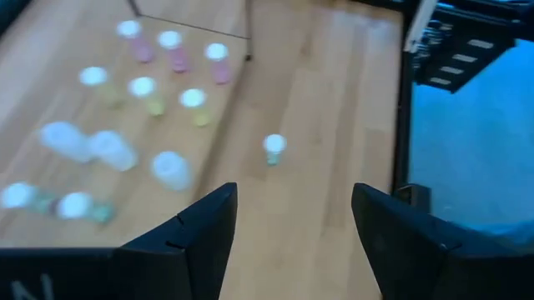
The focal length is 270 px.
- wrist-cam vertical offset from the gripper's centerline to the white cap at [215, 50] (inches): 2.4 up
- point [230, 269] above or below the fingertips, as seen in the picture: below
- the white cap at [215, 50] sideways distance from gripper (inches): 3.4 to the left
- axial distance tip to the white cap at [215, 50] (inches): 11.7
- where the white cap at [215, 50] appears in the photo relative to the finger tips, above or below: above
